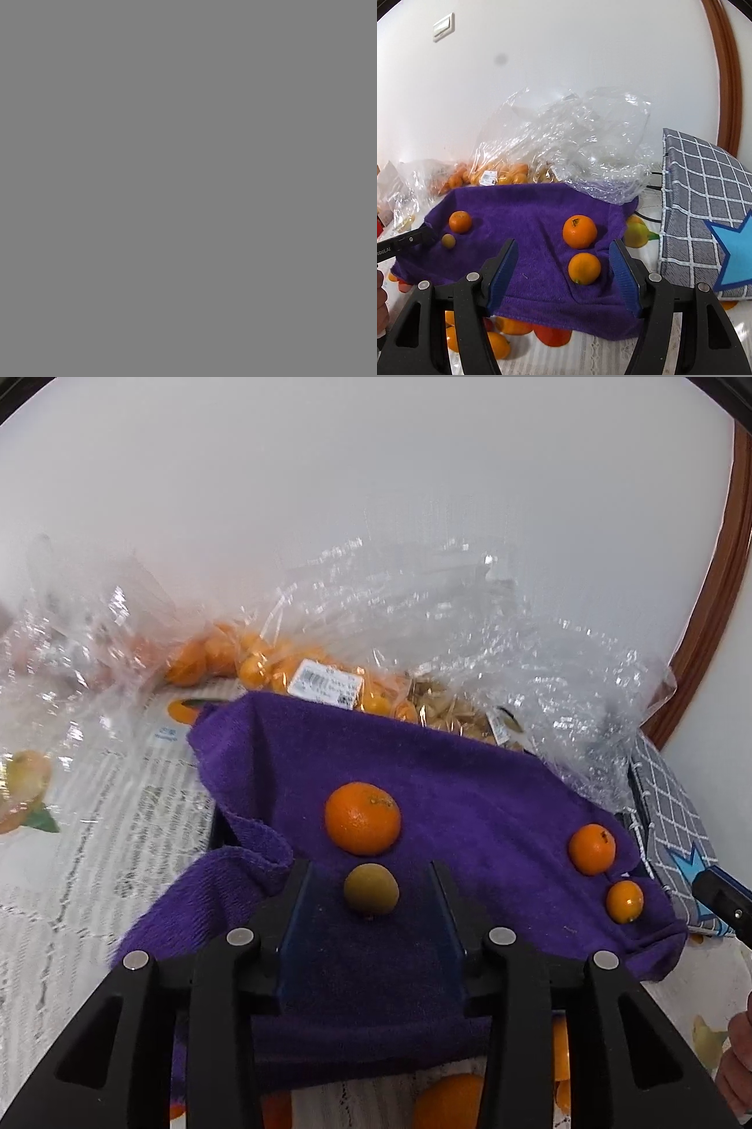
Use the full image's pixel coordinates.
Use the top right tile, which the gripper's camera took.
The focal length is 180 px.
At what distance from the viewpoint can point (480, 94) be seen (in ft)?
1.317

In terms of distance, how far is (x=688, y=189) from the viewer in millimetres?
223

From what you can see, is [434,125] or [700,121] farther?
[434,125]

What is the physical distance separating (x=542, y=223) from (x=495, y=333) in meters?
0.175

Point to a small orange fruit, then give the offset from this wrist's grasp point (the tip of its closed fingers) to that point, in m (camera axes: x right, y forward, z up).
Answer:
(584,268), offset (0.019, 0.036, -0.037)

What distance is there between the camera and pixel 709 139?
385 millimetres

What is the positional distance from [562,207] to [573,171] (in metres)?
0.066

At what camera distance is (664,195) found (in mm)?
245

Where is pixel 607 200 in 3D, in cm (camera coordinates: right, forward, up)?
(6.0, 24.3, -1.8)

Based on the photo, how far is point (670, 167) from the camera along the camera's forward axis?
0.889 feet

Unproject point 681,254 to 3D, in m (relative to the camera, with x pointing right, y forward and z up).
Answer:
(0.134, 0.161, -0.074)

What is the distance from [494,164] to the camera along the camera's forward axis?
0.407 meters

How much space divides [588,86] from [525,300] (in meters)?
0.432

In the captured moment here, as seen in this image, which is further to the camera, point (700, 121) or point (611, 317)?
point (700, 121)

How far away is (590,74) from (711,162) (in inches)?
12.88

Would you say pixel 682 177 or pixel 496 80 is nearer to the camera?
pixel 682 177

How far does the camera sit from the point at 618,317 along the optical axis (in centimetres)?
11.0

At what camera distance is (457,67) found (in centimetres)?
35.8
